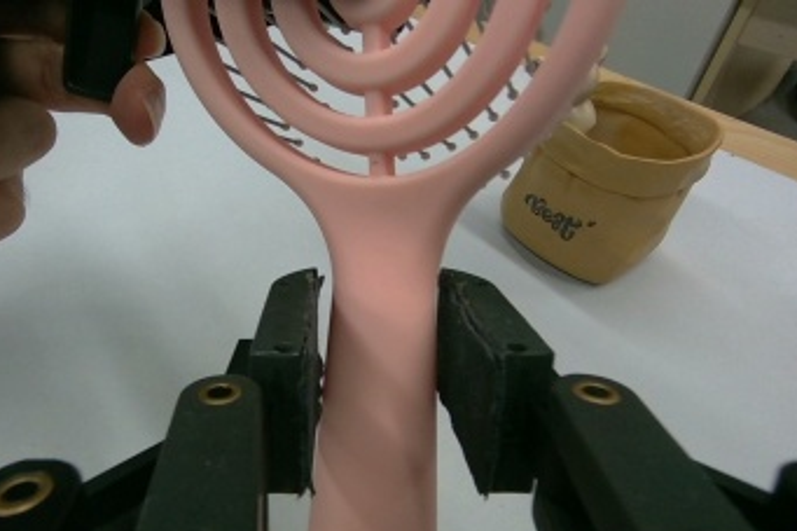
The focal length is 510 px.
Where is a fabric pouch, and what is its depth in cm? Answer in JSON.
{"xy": [620, 192], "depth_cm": 22.5}
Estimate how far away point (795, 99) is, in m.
1.566
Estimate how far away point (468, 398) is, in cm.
8.1
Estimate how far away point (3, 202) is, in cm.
13.2
